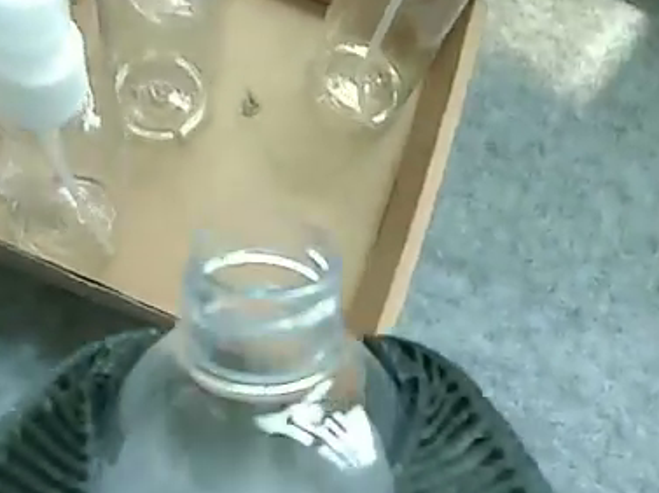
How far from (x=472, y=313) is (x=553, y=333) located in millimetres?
32

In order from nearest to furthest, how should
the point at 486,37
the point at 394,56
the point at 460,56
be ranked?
the point at 394,56
the point at 460,56
the point at 486,37

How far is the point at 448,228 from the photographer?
0.31m

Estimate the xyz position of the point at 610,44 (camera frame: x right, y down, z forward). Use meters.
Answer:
(0.123, -0.089, 0.349)

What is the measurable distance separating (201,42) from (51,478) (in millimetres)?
172

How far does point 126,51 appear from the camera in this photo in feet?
0.78

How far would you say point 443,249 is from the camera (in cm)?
30.3

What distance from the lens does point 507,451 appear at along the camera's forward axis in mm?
97

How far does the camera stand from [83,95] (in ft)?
0.57

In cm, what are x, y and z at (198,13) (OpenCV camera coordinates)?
(-3.8, -6.8, 22.4)

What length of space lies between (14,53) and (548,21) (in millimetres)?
257

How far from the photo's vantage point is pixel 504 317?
0.985ft

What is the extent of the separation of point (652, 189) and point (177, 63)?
204 mm

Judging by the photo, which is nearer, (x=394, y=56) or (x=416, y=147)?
(x=394, y=56)

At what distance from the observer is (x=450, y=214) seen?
308mm

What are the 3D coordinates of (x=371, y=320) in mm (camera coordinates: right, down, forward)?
(13, 24, 253)

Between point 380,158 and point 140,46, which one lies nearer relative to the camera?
point 140,46

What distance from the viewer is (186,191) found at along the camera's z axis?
286mm

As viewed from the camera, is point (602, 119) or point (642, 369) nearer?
point (642, 369)

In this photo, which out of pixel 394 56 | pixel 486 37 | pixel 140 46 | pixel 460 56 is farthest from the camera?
pixel 486 37

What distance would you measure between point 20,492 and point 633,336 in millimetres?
269

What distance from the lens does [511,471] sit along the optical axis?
0.09 metres

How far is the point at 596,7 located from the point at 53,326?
26.6 centimetres
